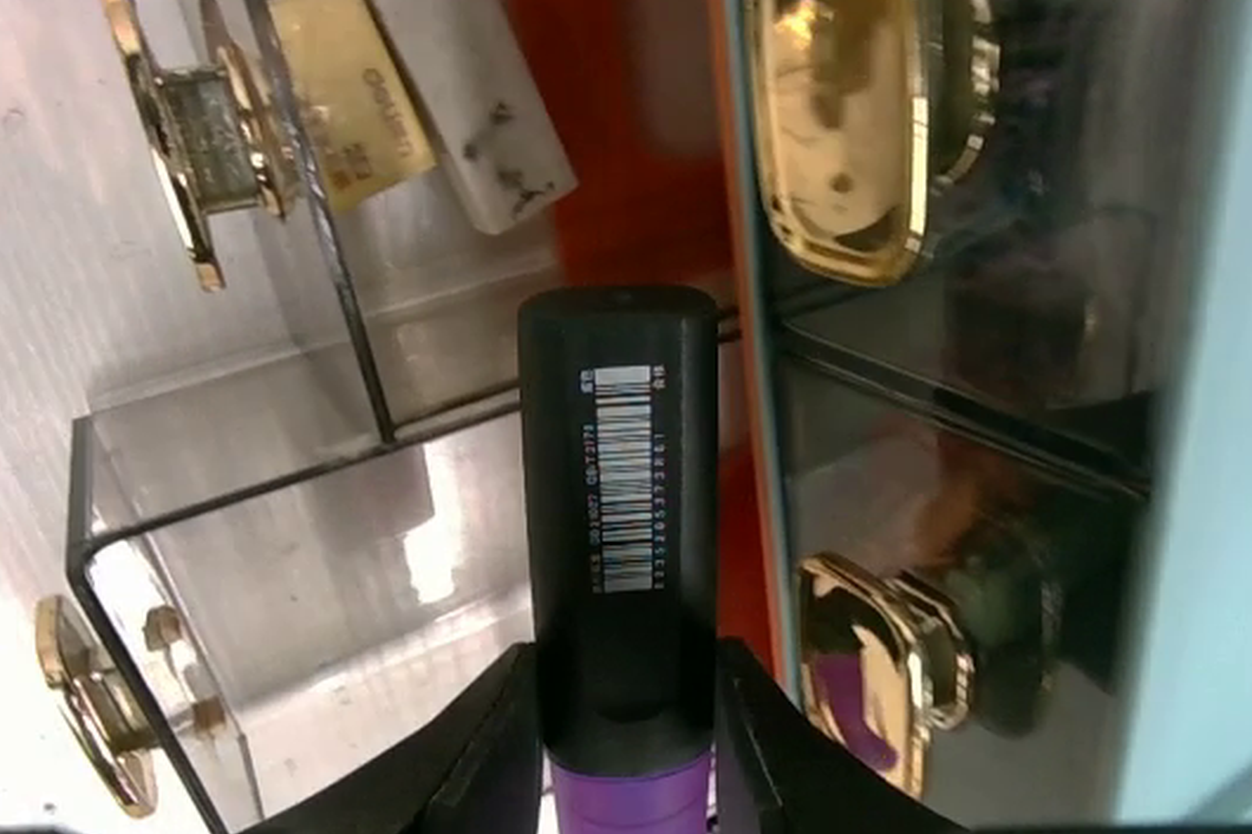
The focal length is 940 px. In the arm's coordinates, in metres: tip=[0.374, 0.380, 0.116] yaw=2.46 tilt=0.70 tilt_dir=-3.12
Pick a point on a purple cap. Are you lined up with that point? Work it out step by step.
Purple cap: pixel (631, 830)
Spot straight below the gripper: (631, 658)
Gap right in the picture ≈ -0.010 m
Gap up in the picture ≈ -0.018 m
Picture right, in the arm's axes = (cos(yaw), sin(yaw)) = (cos(2.46), sin(2.46)) = (-0.777, 0.630)
Picture up, in the arm's axes = (-sin(yaw), cos(yaw)) = (-0.630, -0.777)
Move = gap right × picture right + gap up × picture up = -0.010 × (-0.777, 0.630) + (-0.018) × (-0.630, -0.777) = (0.019, 0.008) m
New position = tip + move = (0.374, 0.380) + (0.019, 0.008) = (0.393, 0.388) m
Distance to move = √(0.019² + 0.008²) = 0.021 m
Lined up (within 0.02 m)? 0.021 ≥ 0.02, so no
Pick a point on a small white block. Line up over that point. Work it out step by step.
Small white block: pixel (473, 95)
Spot straight below the gripper: (631, 658)
Gap right in the picture ≈ 0.007 m, ignoring height (the point only appears left of the landing spot because of the viewpoint)
Gap up in the picture ≈ 0.082 m
Picture right, in the arm's axes = (cos(yaw), sin(yaw)) = (cos(2.46), sin(2.46)) = (-0.777, 0.630)
Picture up, in the arm's axes = (-sin(yaw), cos(yaw)) = (-0.630, -0.777)
Move = gap right × picture right + gap up × picture up = 0.007 × (-0.777, 0.630) + 0.082 × (-0.630, -0.777) = (-0.057, -0.059) m
New position = tip + move = (0.374, 0.380) + (-0.057, -0.059) = (0.317, 0.321) m
Distance to move = √((-0.057)² + (-0.059)²) = 0.082 m
Lined up before moving (within 0.02 m)? 0.082 ≥ 0.02, so no
